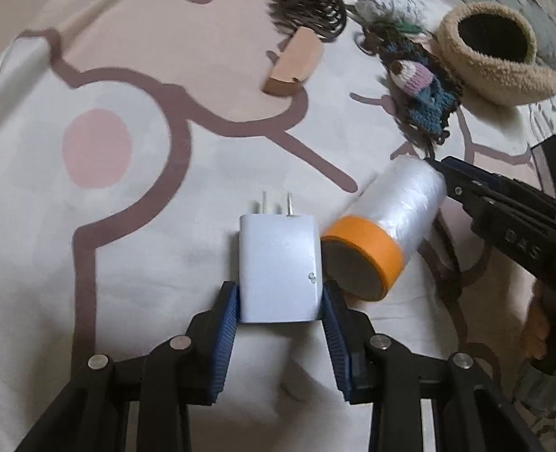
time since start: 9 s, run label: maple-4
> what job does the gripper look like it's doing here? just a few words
picking up a white plug
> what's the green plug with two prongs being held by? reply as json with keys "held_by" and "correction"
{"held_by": "black gripper fingers", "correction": "the plug is white, not green"}
> What's the distance from my viewpoint to the spot seen at (98, 189) (centimetres)? Round it.
Looks like 11 cm.
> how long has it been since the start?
it's been 9 s since the start.
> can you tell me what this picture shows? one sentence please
a black gripper holds a white two-pronged plug over a patterned cloth, with a white and orange cylinder beside it and a few small items further back.
> what is distance between the white charger plug seen at (278, 266) and the spot seen at (98, 189)
In centimetres, please. Round it.
They're about 9 cm apart.
